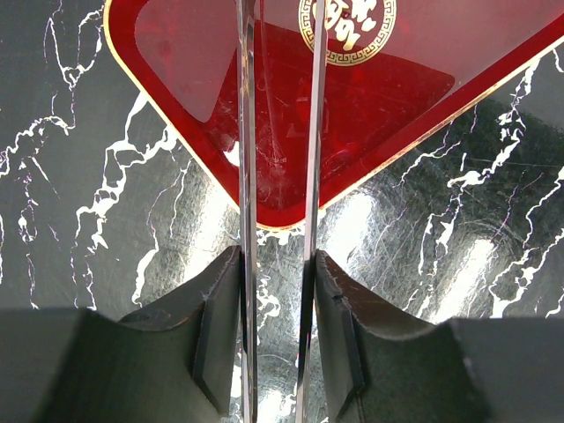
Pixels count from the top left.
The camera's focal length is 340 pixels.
how far r the fingers from the red plastic tray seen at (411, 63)
Use inches. Round it. Format: JSON
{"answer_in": 6}

